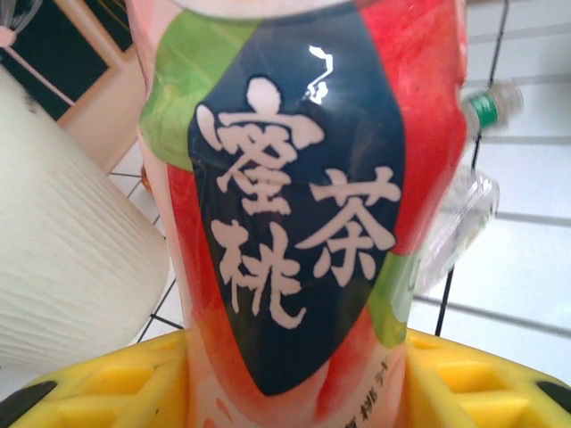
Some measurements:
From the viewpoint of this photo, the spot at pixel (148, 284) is 16.5in away.
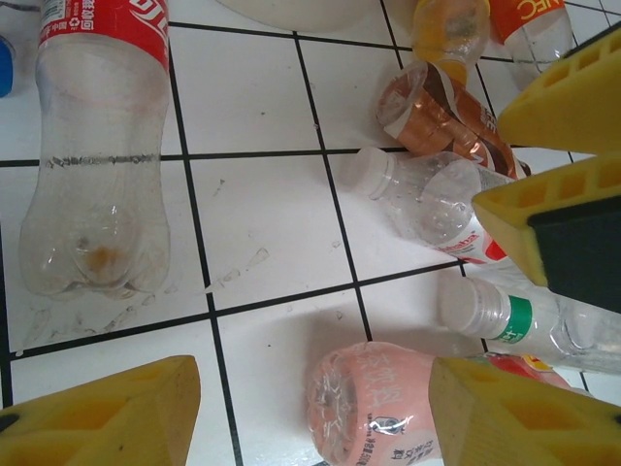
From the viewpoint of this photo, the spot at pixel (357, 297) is 10.4in away.
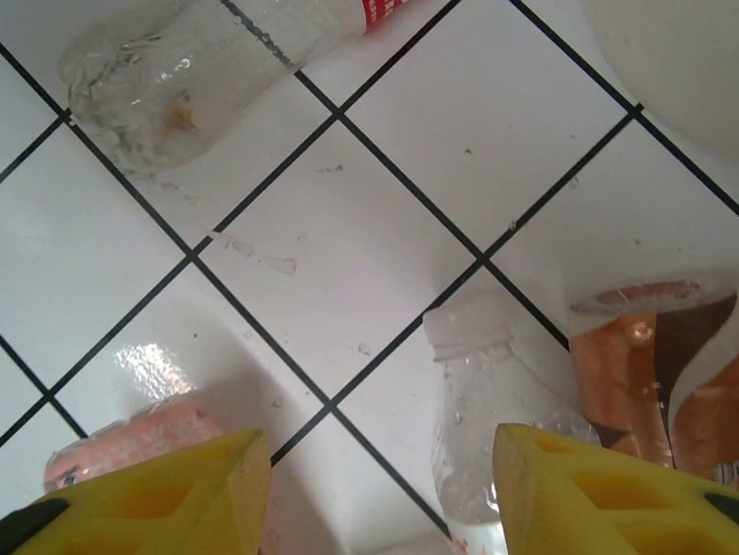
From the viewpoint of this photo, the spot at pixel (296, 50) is 8.9in away.
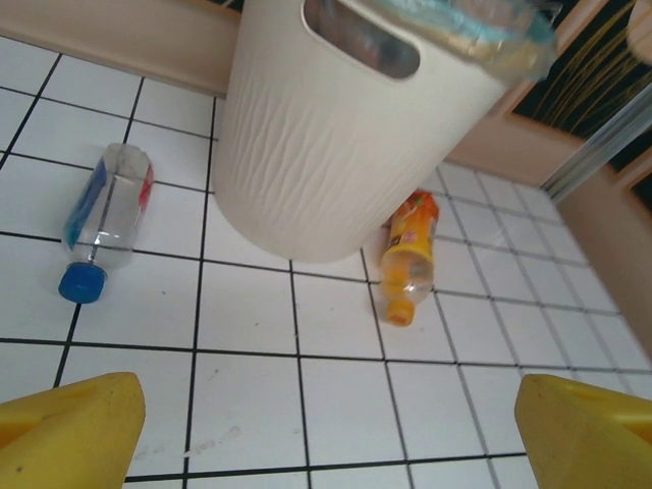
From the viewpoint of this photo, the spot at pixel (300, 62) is 11.5in away.
